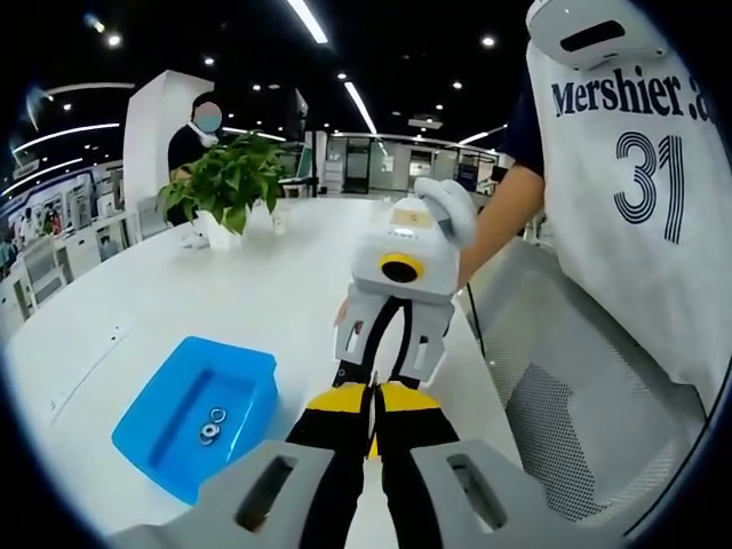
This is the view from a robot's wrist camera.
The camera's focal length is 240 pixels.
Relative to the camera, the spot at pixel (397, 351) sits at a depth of 12.3 in.
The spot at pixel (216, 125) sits 43.0 in from the camera.
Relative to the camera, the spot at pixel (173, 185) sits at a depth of 18.3 in.
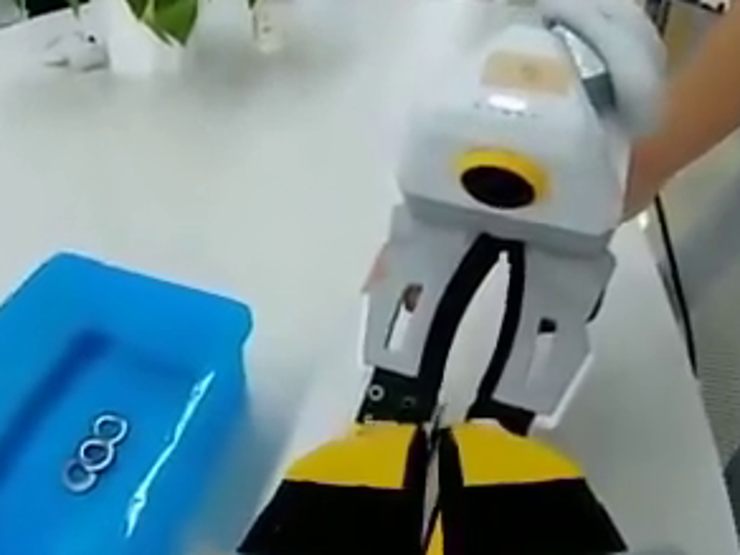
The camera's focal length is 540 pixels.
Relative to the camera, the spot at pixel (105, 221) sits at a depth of 14.8 in.
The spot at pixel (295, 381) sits 11.0 in from the camera.
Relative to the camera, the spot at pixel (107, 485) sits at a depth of 8.3 in.
